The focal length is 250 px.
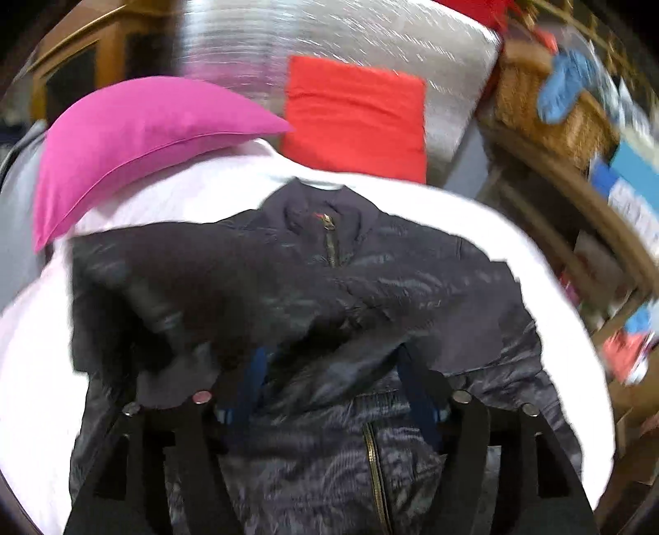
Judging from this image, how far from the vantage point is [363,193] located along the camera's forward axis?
453 mm

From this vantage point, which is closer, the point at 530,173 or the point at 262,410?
the point at 262,410

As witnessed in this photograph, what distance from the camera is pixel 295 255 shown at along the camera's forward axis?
11.10 inches

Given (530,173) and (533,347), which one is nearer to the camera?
(533,347)

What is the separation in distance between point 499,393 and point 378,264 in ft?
0.67

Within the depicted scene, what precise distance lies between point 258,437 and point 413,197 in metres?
0.50

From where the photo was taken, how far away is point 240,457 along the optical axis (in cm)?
13.4

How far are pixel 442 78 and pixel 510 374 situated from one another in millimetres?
829

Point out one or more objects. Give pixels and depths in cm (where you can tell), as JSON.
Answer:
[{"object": "red cushion", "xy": [354, 119], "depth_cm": 53.5}, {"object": "folded-over sleeve", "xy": [173, 288]}, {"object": "jacket", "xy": [371, 313]}, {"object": "white bed", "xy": [548, 296]}, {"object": "pink pillow", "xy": [136, 136], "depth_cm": 19.8}, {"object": "zip", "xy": [375, 473], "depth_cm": 13.5}]

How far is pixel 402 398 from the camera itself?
0.572 feet

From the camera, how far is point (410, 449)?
0.492 feet

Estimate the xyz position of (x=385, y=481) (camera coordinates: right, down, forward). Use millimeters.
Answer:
(38, 136, 130)

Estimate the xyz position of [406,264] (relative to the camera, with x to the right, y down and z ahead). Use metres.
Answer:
(0.098, -0.023, 0.310)

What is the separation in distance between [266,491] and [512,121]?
84.9 cm

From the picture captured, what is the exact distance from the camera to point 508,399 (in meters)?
0.18

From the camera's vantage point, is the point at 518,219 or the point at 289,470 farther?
the point at 518,219

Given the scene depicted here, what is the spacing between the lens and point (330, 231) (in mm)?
329

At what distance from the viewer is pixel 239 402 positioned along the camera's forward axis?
76 mm
